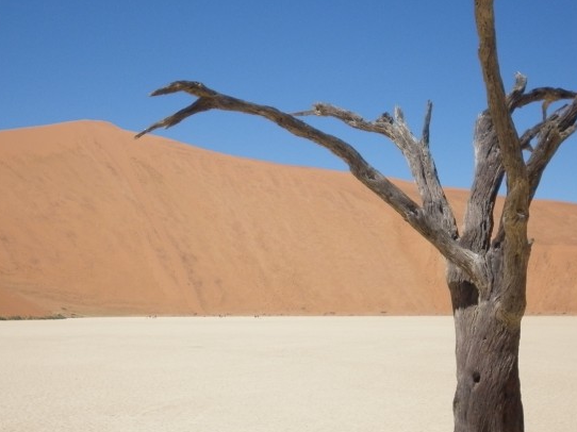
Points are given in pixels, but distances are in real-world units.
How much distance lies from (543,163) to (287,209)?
210 ft

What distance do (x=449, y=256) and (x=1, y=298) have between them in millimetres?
39137

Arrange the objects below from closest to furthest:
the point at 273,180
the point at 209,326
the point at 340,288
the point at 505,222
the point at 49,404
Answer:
the point at 505,222
the point at 49,404
the point at 209,326
the point at 340,288
the point at 273,180

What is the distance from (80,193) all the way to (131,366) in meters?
44.4

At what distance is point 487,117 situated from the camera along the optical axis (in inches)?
188

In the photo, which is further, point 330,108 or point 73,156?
point 73,156

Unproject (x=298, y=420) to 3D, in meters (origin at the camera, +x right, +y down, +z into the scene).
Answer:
(0.15, 3.05, 10.08)

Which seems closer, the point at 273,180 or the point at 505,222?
the point at 505,222

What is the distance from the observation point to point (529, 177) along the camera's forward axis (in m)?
3.96

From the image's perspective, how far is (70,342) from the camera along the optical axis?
2246 centimetres

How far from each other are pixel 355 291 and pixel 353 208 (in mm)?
16308

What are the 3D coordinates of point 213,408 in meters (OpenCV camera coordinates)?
(-1.22, 3.11, 10.91)

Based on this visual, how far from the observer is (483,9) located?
336 cm

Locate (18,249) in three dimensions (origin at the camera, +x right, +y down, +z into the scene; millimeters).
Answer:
(-19984, 2489, 49510)

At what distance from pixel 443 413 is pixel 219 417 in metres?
3.58

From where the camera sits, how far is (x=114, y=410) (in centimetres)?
1060

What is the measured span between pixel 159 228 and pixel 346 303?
55.7 feet

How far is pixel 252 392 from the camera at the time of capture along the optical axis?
1257cm

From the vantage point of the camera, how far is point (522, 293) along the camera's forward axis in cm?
404

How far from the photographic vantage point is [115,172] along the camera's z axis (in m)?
62.7

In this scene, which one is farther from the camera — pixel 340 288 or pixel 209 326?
pixel 340 288

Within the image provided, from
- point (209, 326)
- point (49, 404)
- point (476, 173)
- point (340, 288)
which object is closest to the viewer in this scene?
point (476, 173)

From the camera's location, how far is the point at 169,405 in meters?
11.0
